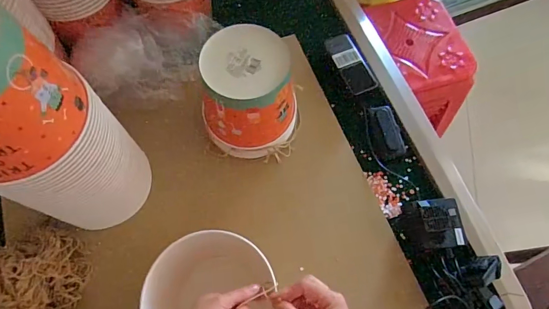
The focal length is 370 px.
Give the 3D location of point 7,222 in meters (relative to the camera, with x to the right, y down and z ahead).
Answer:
(-0.439, 0.111, 0.615)

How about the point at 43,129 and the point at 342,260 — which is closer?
the point at 43,129

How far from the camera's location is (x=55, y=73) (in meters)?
0.37

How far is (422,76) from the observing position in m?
0.93

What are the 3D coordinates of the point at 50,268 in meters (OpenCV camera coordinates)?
(-0.327, 0.167, 0.546)

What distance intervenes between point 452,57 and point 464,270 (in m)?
0.63

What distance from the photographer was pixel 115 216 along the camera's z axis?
0.59m

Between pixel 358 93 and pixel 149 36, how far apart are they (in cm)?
39.2

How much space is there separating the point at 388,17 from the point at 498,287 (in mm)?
725

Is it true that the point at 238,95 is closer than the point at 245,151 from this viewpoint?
Yes

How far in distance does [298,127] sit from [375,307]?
322 mm

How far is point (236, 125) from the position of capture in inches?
22.48

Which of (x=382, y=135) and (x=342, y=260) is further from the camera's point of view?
(x=382, y=135)

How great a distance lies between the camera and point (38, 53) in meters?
0.35

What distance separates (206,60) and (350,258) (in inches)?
14.75

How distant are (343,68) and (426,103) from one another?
468 mm

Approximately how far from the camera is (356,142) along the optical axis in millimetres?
687

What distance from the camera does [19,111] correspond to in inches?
13.04

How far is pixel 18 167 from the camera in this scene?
37.3 cm

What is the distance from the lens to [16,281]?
0.51m

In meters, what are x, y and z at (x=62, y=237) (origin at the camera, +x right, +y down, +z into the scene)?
(-0.326, 0.128, 0.574)

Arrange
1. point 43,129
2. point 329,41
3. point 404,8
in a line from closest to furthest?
1. point 43,129
2. point 329,41
3. point 404,8

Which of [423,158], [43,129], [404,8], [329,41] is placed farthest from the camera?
[404,8]
